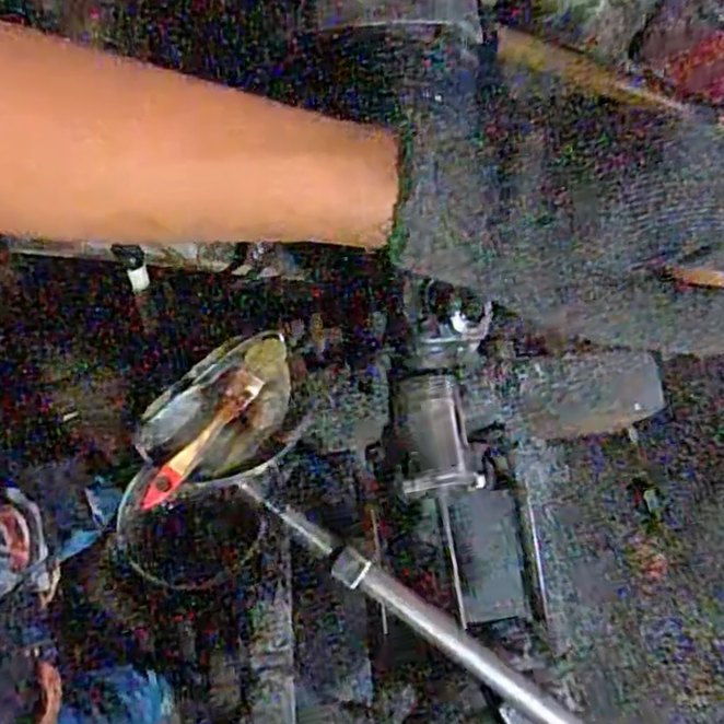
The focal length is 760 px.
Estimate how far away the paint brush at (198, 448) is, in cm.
62.9
